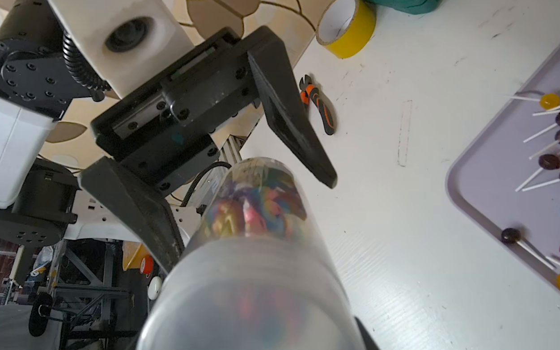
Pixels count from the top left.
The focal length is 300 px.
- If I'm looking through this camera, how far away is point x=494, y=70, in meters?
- 0.367 m.
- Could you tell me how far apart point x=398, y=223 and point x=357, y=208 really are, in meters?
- 0.063 m.
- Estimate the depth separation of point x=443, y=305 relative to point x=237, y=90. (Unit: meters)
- 0.180 m.
